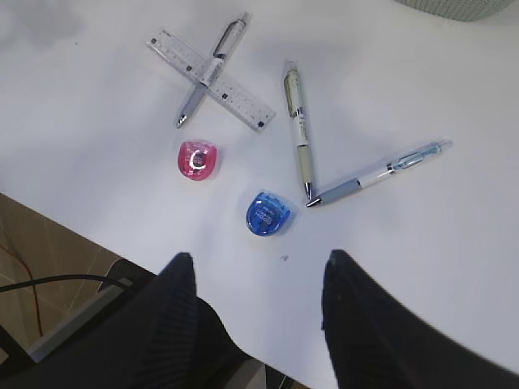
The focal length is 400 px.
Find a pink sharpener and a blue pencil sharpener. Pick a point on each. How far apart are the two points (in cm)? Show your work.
Pink sharpener: pixel (197, 154), depth ≈ 40.7 cm
Blue pencil sharpener: pixel (268, 212), depth ≈ 38.4 cm
Gap across the image ≈ 9.2 cm
Depth gap = 40.7 − 38.4 = 2.3 cm
Distance = √(gap across the image² + depth gap²) = √(9.2² + 2.3²) = 9.5 cm
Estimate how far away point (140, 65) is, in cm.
45.7
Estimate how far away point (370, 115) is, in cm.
40.7
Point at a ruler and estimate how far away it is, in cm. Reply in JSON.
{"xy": [175, 52], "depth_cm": 43.8}
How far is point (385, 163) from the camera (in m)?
0.40
